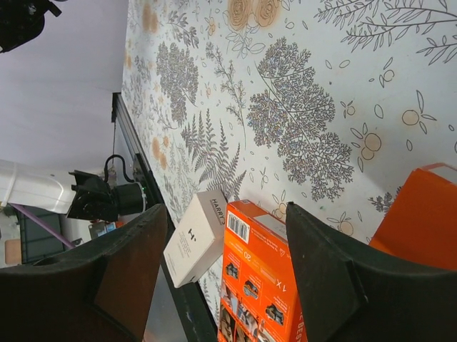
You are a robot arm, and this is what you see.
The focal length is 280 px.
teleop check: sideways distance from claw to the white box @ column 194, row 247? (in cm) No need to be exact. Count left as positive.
4
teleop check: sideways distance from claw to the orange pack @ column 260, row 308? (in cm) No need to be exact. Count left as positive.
-3
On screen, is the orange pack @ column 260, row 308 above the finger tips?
no
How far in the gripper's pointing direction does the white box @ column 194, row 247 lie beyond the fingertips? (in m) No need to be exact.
0.06
